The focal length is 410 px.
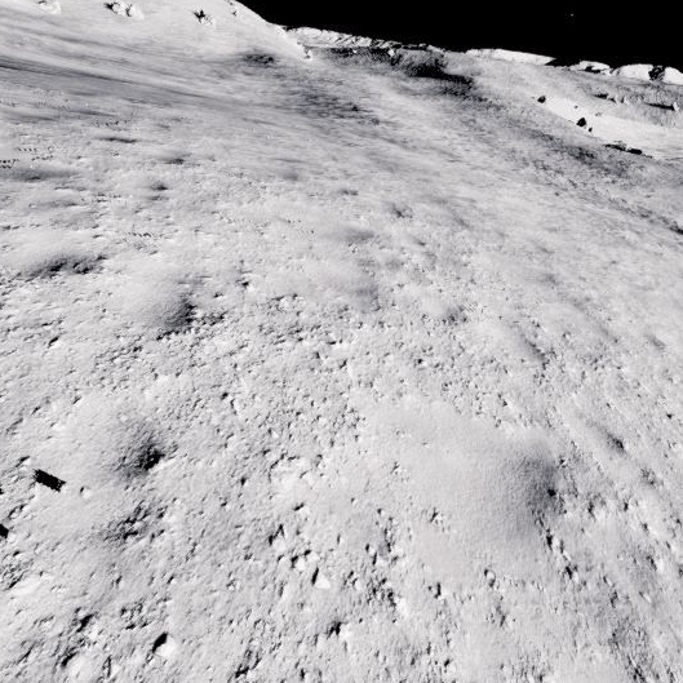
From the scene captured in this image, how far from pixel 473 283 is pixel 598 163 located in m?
68.4

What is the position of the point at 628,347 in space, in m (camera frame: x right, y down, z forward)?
(4.25, 0.07, 6.45)

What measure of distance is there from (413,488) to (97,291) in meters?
2.86

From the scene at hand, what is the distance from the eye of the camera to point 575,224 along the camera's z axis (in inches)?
619

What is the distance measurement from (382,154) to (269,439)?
50.3 feet

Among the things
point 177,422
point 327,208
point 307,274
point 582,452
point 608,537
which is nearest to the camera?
point 177,422

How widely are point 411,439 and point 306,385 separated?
0.89 m

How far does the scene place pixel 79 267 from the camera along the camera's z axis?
11.1ft

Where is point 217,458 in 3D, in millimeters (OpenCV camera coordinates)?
(-754, 701, 2504)

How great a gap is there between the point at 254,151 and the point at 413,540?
8460 mm

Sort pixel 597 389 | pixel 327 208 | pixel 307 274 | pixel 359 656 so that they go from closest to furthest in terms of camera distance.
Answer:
pixel 359 656, pixel 307 274, pixel 597 389, pixel 327 208

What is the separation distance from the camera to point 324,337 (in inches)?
152

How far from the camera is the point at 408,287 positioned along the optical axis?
17.8 ft

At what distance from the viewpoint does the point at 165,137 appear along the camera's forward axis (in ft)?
24.2

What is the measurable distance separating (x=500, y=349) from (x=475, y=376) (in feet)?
3.01

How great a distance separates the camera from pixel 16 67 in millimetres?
12934

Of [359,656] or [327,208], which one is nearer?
[359,656]

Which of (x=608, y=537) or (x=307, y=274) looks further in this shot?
(x=307, y=274)

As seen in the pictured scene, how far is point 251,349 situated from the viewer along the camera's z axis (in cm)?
337

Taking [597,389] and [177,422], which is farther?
[597,389]

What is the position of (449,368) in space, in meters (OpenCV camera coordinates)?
(1.07, 0.25, 4.21)

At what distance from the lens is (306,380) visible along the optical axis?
10.9 ft

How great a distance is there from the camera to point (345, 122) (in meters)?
34.8
